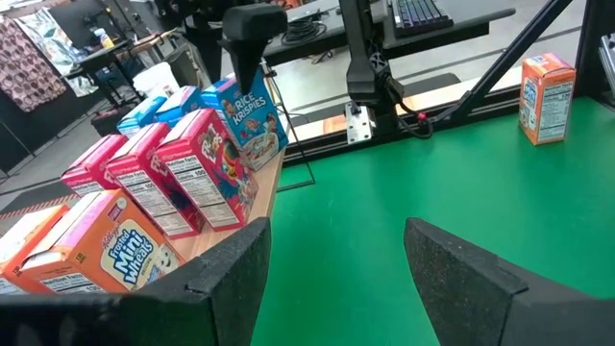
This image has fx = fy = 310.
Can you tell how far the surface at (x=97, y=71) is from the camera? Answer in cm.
361.5
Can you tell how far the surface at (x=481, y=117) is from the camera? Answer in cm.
59.7
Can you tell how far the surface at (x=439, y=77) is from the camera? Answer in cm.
245.5
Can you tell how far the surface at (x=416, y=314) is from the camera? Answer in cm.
36.5
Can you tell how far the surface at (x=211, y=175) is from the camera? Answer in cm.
31.8
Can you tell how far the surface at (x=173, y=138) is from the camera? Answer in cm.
30.2
